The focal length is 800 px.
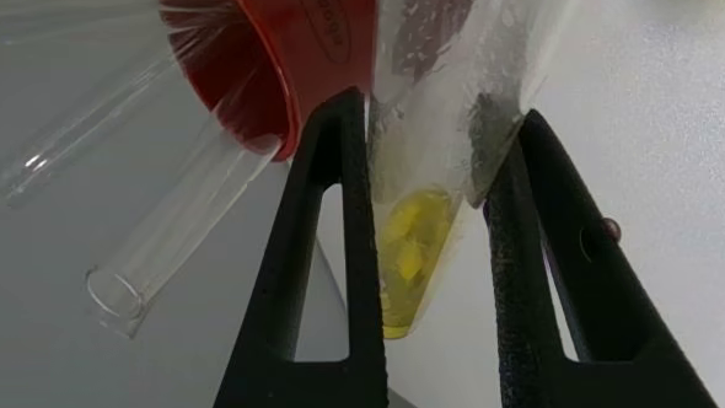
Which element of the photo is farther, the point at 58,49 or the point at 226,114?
the point at 58,49

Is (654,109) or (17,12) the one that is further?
(17,12)

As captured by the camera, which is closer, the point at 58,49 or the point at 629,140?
the point at 629,140

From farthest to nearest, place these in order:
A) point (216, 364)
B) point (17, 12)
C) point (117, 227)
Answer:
point (216, 364) → point (117, 227) → point (17, 12)

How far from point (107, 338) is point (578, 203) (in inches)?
16.96

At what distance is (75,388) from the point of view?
0.483m

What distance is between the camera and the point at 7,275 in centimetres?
43.8

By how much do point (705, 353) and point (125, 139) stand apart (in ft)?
1.047

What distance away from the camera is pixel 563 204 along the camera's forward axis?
10.5 centimetres

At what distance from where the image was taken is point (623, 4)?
0.242 m

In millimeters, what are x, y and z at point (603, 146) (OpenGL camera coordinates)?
(87, 21, -284)

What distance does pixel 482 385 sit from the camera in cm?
47.8

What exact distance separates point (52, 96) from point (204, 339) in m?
0.191

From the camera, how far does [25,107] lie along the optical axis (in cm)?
41.5

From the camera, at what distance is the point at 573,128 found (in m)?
0.292

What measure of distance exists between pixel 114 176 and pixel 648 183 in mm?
302

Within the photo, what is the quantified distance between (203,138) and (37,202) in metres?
0.102

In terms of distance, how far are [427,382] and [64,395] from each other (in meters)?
0.230

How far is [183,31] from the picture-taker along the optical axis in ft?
0.969

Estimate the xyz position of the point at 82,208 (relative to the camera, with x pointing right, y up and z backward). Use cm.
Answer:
(-15.9, -0.2, -45.1)

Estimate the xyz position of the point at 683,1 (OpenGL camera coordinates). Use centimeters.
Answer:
(9.3, 5.8, -22.5)

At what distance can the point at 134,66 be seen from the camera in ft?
1.455

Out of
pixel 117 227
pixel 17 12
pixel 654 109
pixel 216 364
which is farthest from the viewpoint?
pixel 216 364
